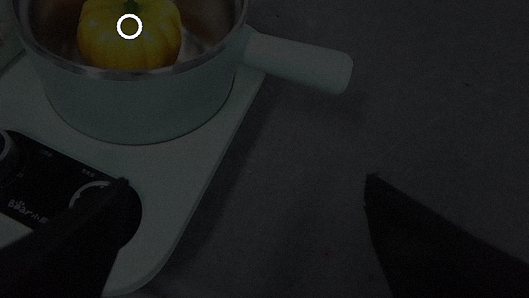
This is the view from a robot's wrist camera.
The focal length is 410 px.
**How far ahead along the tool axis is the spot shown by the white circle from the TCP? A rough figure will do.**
8 in

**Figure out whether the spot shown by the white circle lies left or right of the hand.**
left

